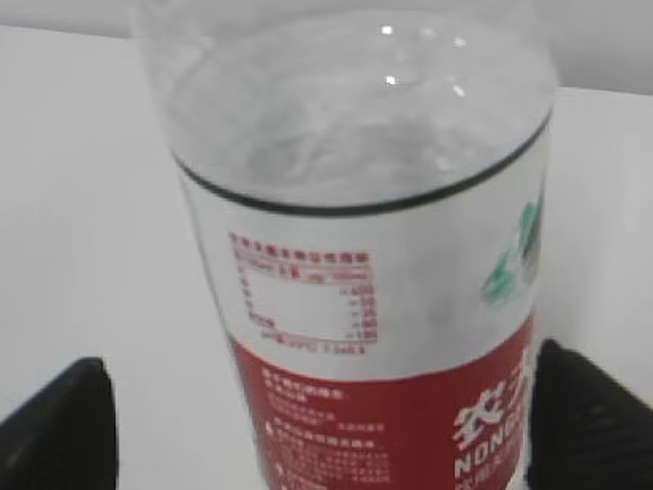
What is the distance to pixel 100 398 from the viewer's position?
115 millimetres

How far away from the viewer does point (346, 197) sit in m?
0.11

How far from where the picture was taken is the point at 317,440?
0.479 feet

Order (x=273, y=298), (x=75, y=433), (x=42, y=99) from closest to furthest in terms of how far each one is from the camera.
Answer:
(x=75, y=433)
(x=273, y=298)
(x=42, y=99)

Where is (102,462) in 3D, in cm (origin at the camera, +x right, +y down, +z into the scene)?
(-3.2, 3.1, 11.3)

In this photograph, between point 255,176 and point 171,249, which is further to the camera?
point 171,249

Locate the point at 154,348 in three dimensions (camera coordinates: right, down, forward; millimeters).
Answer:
(-58, 35, 262)

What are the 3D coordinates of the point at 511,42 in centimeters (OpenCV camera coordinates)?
(8.8, -9.7, 37.2)

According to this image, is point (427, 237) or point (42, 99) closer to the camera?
point (427, 237)

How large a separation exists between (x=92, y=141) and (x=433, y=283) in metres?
0.28

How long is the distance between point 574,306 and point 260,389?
14.4 centimetres

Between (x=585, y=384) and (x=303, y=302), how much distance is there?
0.04 m

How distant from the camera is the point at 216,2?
420 mm

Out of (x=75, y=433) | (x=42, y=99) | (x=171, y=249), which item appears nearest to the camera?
(x=75, y=433)

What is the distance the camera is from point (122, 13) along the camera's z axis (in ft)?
1.47

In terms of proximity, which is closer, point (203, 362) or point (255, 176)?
point (255, 176)

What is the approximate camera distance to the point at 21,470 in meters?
0.09

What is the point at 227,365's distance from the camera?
25.3 cm

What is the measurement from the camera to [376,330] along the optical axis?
0.406ft

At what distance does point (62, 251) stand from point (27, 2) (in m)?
0.23

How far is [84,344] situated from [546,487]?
19.1 cm

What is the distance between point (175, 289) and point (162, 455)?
0.233 feet

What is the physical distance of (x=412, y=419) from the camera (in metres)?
0.14
